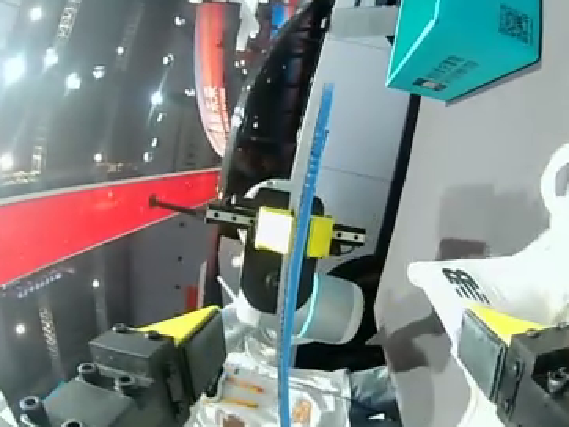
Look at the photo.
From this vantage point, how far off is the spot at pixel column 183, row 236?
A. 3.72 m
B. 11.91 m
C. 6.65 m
C. 6.65 m
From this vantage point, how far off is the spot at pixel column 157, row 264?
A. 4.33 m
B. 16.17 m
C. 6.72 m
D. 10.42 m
C. 6.72 m
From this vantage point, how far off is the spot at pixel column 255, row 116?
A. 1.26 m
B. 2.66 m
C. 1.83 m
B. 2.66 m
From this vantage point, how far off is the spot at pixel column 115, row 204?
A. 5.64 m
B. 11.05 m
A. 5.64 m
